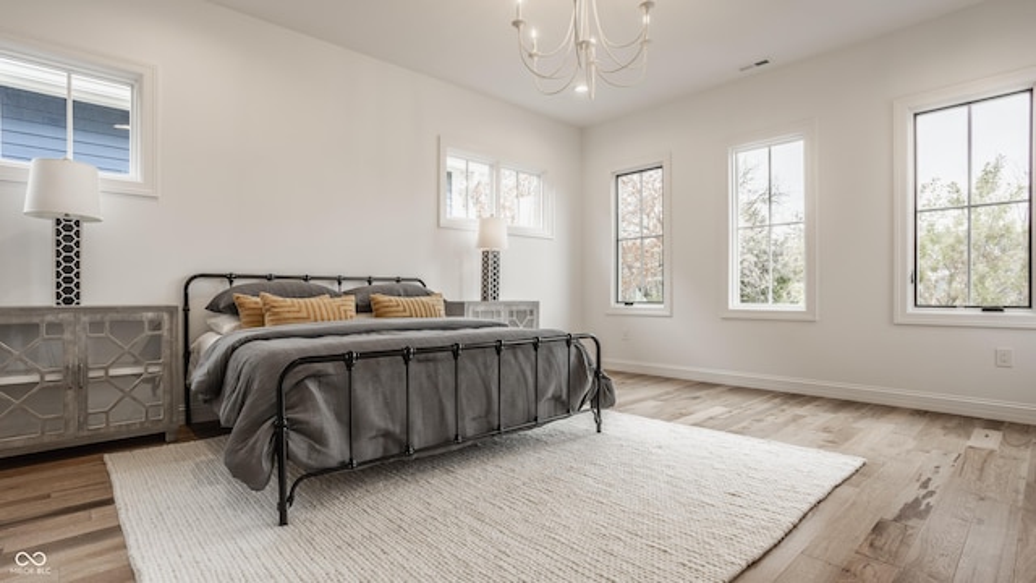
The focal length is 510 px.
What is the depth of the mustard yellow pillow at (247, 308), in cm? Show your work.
Edges: (248, 294), (248, 328)
True span ≈ 20.2 cm
Span in the image = 328 − 294 = 34 px
Distance from the camera = focal length × true span ÷ span in the image = 510 × 20.2 ÷ 34 = 303.0 cm
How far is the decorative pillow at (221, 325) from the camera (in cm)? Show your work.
Edges: (205, 324), (240, 324)
True span ≈ 21.2 cm
Span in the image = 240 − 205 = 35 px
Distance from the camera = focal length × true span ÷ span in the image = 510 × 21.2 ÷ 35 = 308.9 cm
